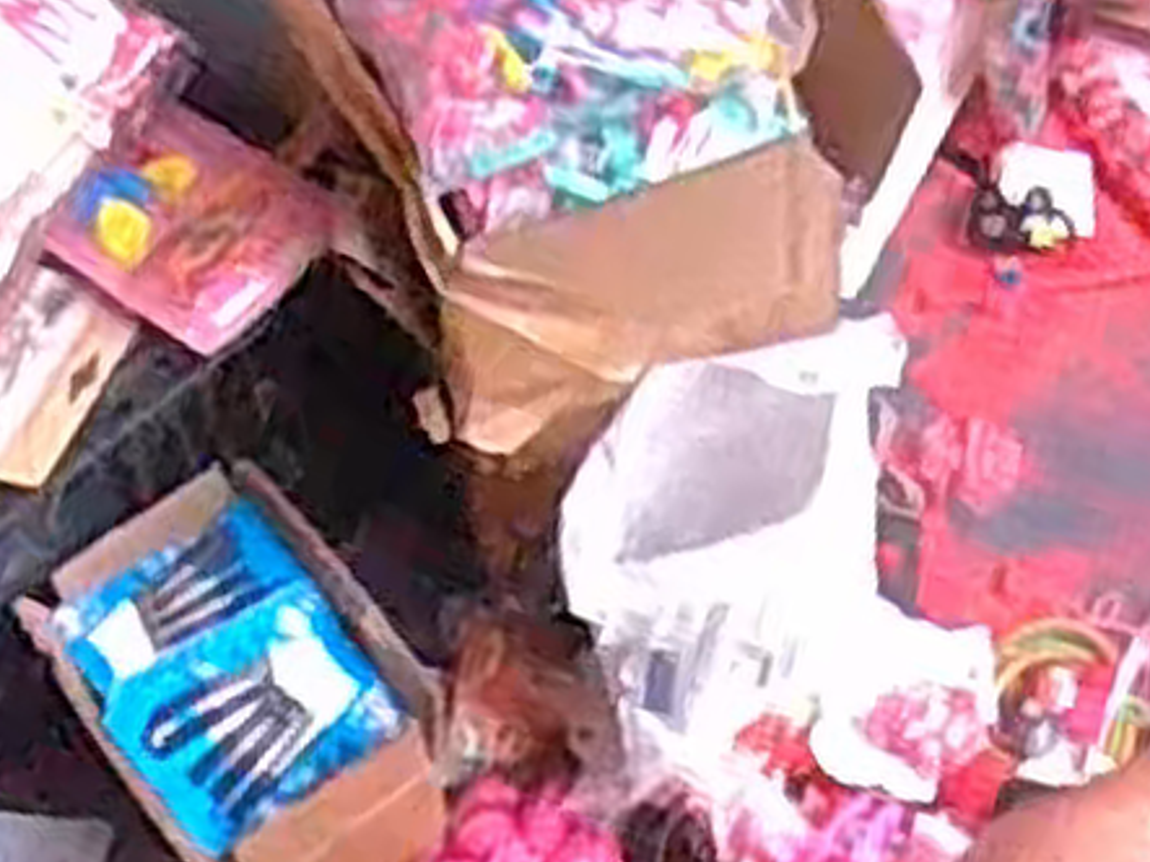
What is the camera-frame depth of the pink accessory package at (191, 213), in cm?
73.8
